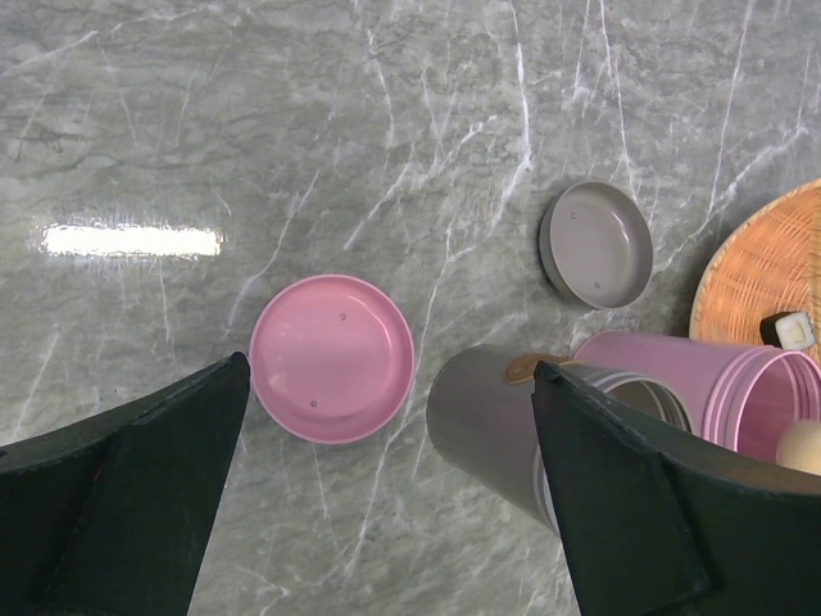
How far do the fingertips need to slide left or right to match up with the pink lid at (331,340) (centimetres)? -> 5.0 centimetres left.
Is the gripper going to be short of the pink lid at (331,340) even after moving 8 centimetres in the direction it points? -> Yes.
